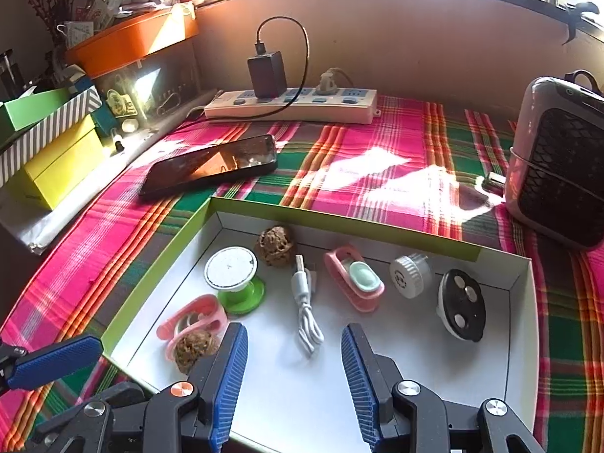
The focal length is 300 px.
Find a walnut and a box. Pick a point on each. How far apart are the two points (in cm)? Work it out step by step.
Walnut: at (276, 246), depth ≈ 19.9 cm
Box: at (295, 414), depth ≈ 14.9 cm
Gap in the image plane ≈ 9.4 cm
Depth gap = 19.9 − 14.9 = 5.0 cm
Straight-line distance = √(gap in the image plane² + depth gap²) = √(9.4² + 5.0²) = 10.6 cm
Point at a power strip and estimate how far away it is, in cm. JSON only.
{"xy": [349, 105], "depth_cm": 34.0}
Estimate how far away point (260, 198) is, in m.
0.272
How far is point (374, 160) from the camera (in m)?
0.290
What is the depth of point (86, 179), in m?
0.395
